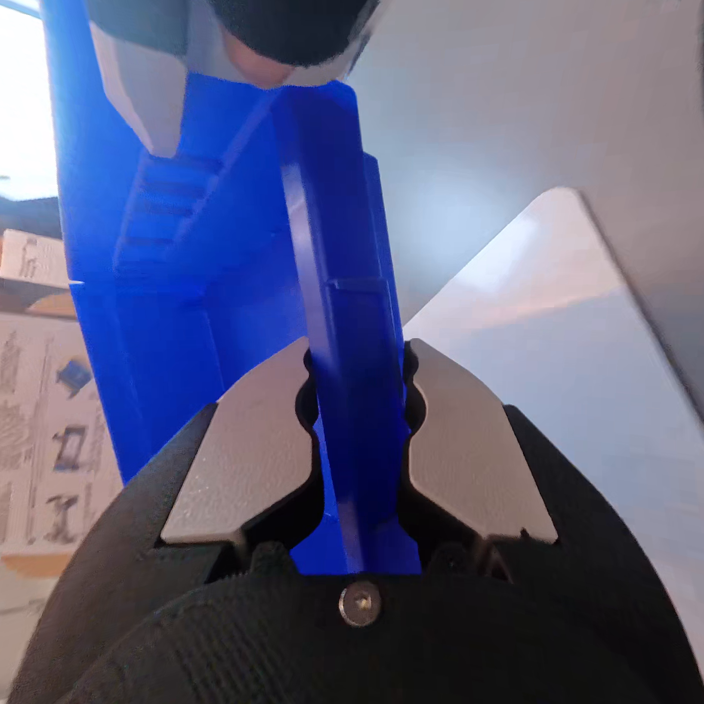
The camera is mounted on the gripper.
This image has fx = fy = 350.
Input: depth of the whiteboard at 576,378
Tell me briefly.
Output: In camera coordinates, the whiteboard at 576,378 has a depth of 183 millimeters.
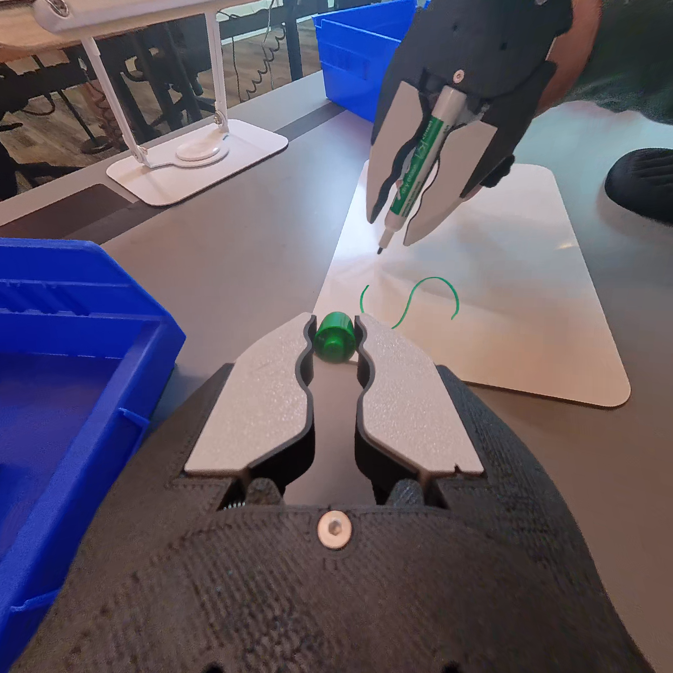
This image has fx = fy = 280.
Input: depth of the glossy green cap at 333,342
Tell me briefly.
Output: In camera coordinates, the glossy green cap at 333,342 has a depth of 115 millimeters.
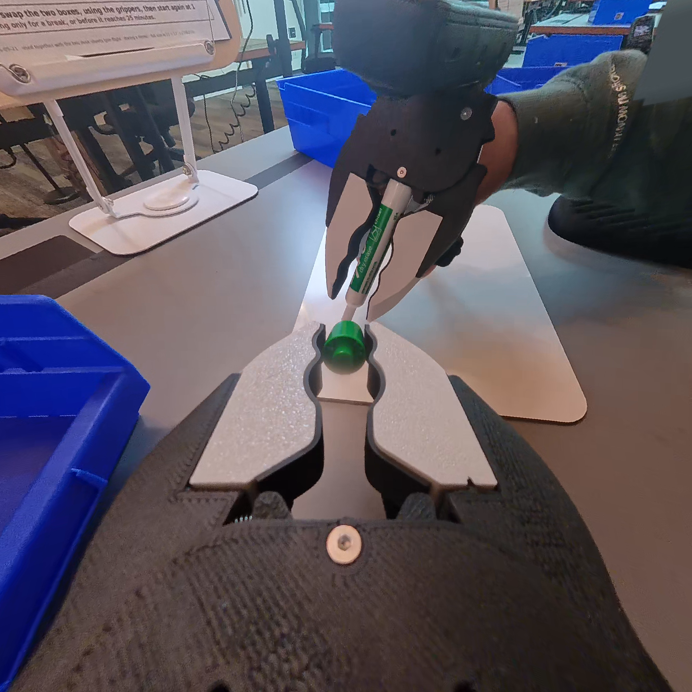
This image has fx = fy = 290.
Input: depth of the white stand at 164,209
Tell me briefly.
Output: In camera coordinates, the white stand at 164,209 has a depth of 405 millimeters.
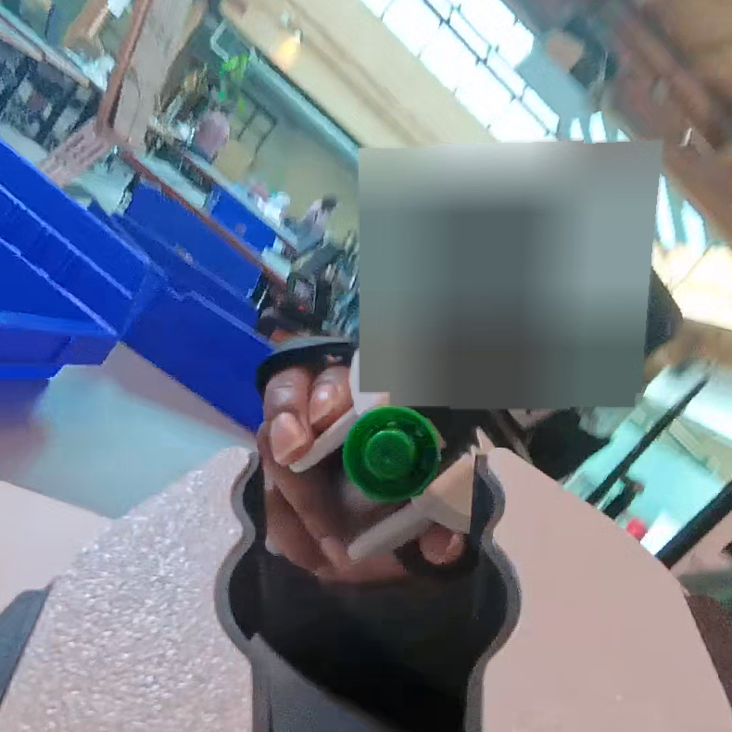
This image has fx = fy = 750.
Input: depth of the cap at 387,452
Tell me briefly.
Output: In camera coordinates, the cap at 387,452 has a depth of 162 millimeters.
